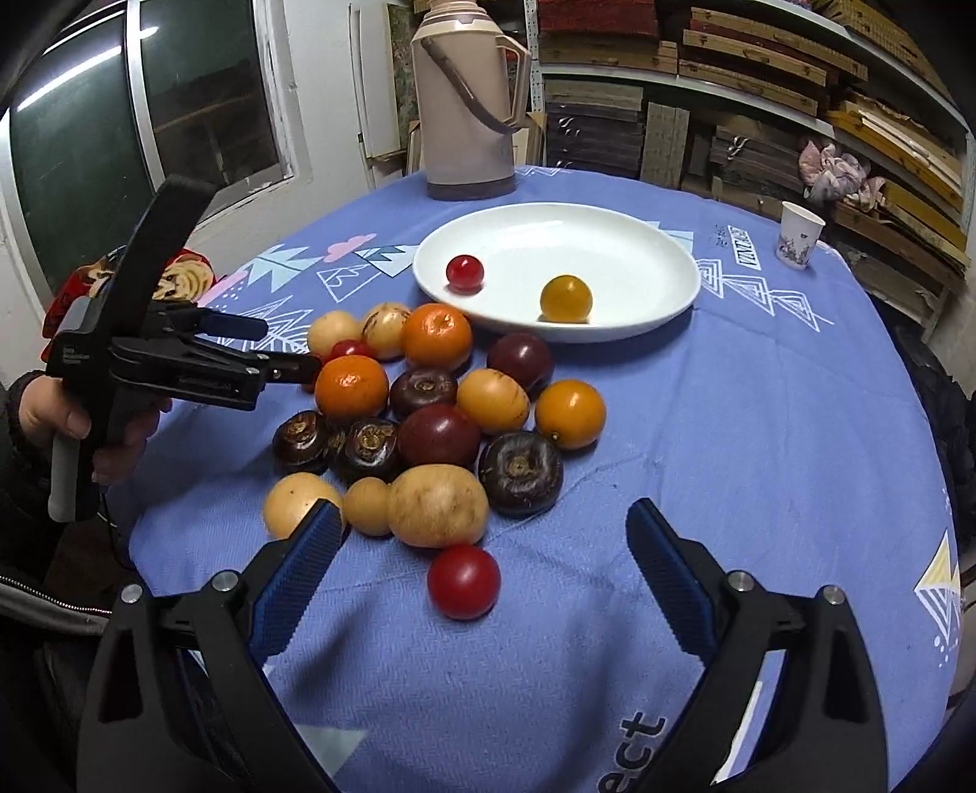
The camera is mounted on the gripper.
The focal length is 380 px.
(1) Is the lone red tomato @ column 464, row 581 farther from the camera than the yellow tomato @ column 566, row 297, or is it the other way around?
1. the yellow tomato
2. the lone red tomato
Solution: 1. the yellow tomato
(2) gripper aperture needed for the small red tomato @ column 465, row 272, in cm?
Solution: 3.2 cm
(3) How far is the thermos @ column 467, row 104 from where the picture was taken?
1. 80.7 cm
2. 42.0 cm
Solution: 2. 42.0 cm
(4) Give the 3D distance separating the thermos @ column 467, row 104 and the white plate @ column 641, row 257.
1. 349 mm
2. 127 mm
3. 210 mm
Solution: 1. 349 mm
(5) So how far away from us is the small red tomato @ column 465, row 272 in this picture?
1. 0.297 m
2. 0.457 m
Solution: 1. 0.297 m
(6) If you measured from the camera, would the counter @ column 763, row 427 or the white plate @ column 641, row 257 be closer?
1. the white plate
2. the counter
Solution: 2. the counter
